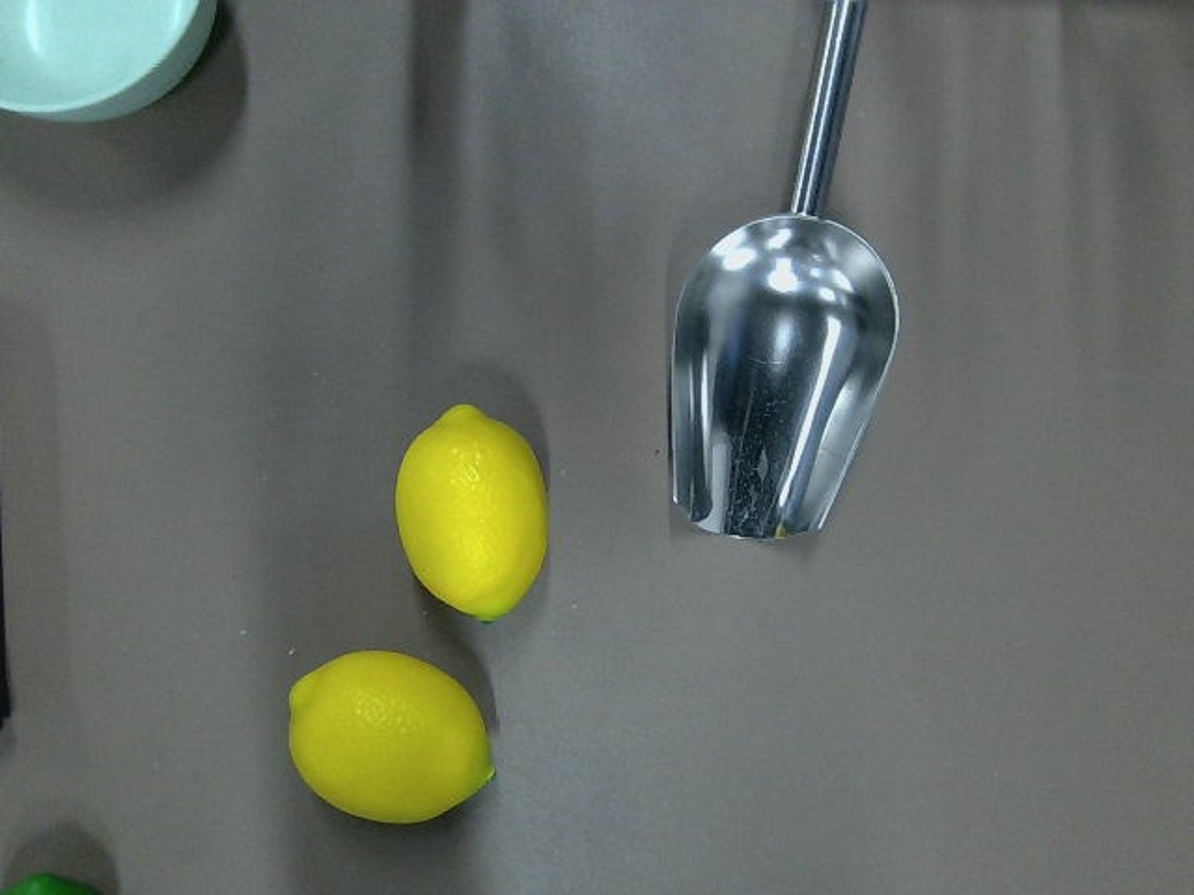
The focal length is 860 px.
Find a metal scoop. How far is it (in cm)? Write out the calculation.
Position in the image: (786, 316)
Opposite edges: (694, 269), (885, 269)
Span in the image = 885 - 694 = 191 px
Actual span ≈ 8.1 cm
Depth = focal length · actual span / span in the image = 860 · 8.1 / 191 = 36.5 cm
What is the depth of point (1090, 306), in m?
0.42
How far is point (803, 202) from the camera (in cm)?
37.2
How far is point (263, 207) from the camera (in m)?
0.41
